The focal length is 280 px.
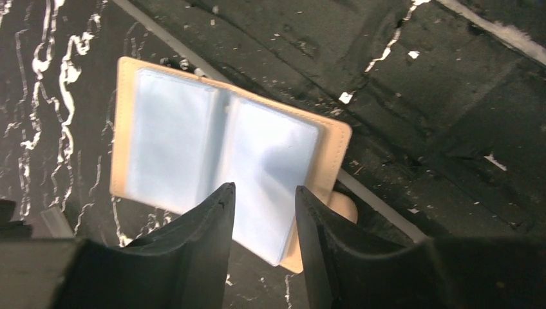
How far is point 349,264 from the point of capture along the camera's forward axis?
0.164ft

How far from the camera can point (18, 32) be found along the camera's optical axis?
0.26 metres

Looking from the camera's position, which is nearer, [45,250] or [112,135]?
[45,250]

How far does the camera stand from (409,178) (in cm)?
15.3

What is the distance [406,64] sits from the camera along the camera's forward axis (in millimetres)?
134

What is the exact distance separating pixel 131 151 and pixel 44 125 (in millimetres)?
157

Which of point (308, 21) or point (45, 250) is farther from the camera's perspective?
point (308, 21)

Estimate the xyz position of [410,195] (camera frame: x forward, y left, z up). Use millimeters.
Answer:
(155, -80, -21)

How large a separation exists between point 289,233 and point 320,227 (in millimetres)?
91

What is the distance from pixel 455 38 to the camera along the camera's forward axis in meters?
0.12

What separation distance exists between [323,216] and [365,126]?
77 mm

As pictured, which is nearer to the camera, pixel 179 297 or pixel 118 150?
pixel 179 297

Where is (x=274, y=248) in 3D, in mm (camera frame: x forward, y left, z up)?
(182, -4, -60)

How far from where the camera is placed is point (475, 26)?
0.12 meters

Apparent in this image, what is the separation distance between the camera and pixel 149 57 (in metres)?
0.20

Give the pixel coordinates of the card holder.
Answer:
(193, 129)

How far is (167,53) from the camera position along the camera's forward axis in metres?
0.19

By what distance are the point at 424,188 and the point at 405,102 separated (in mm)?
48
